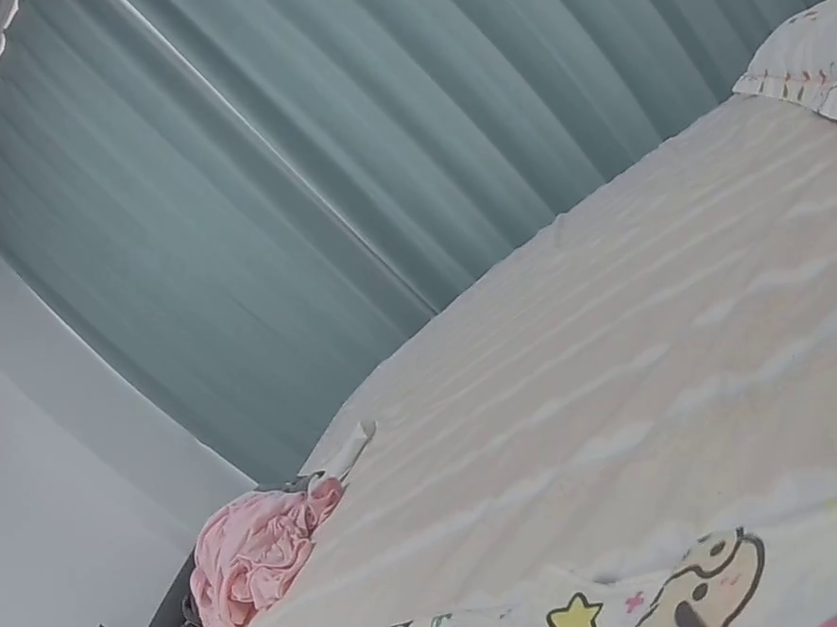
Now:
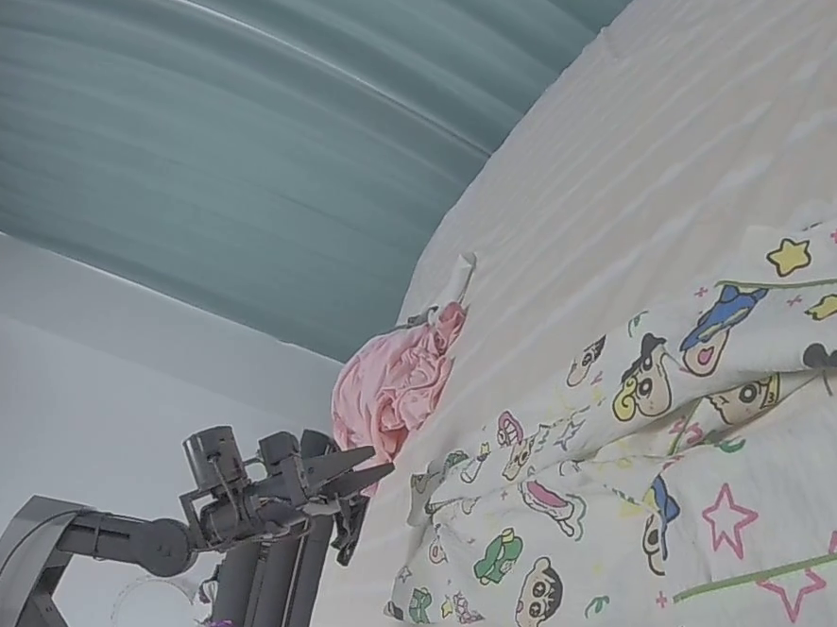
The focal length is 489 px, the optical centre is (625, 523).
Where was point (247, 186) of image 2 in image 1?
[204, 280]
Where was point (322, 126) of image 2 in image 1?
[287, 243]
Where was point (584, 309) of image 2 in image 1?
[415, 561]
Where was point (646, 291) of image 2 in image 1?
[471, 575]
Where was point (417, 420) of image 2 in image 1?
[265, 601]
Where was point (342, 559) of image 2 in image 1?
out of view
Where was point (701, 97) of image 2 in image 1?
[604, 319]
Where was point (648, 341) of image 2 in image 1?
out of view
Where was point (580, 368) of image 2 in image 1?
out of view
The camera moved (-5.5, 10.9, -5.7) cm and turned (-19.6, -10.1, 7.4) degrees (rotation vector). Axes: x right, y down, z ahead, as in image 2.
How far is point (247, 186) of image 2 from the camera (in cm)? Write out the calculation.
Match in image 1: (204, 280)
Lens distortion: too large to triangulate
Depth by eye: about 139.4 cm
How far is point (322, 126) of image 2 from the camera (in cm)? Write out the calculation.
Match in image 1: (287, 243)
Lens distortion: too large to triangulate
Depth by eye: about 123.0 cm
